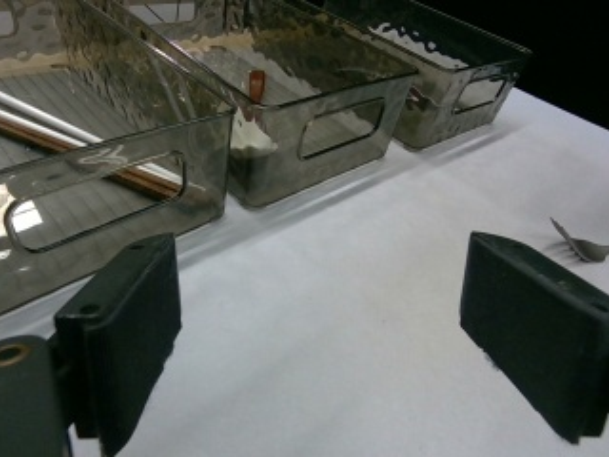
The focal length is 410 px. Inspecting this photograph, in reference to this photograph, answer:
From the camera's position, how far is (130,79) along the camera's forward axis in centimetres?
29.9

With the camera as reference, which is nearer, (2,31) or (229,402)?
(229,402)

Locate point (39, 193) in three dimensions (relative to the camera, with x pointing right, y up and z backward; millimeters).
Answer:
(-109, 14, -164)

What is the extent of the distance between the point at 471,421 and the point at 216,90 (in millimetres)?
221

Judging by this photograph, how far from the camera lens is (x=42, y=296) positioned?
7.76 inches

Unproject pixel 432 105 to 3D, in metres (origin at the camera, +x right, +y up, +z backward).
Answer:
(0.107, 0.103, -0.350)

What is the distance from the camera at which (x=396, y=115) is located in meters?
0.324

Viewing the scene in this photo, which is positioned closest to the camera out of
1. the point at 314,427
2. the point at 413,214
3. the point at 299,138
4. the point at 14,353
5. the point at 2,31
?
the point at 14,353

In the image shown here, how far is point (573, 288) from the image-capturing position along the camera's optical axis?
0.242 ft

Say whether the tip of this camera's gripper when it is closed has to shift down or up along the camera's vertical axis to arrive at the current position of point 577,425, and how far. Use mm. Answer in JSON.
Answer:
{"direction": "down", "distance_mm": 26}

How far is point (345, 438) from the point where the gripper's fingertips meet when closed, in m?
0.106

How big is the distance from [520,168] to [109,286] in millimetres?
406

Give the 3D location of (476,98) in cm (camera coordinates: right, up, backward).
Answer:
(15.9, 12.1, -38.7)

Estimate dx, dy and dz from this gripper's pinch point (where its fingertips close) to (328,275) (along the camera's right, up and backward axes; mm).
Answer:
(9, -20, -133)

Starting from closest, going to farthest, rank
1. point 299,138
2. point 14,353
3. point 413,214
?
point 14,353 → point 299,138 → point 413,214

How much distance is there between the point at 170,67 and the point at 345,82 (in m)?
0.172

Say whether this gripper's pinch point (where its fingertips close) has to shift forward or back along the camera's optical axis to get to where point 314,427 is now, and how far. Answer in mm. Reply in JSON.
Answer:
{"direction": "forward", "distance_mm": 65}

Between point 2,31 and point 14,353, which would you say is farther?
point 2,31

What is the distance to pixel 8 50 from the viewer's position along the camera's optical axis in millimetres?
341

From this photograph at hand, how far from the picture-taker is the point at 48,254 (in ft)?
0.606

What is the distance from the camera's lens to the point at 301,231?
0.271 meters

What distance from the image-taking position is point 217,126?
0.700 feet

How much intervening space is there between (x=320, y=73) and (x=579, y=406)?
37.6 centimetres

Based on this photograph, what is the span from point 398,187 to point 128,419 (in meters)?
0.290

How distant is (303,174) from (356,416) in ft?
0.528

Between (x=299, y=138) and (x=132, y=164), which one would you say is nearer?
(x=132, y=164)

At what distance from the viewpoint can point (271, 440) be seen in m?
0.171
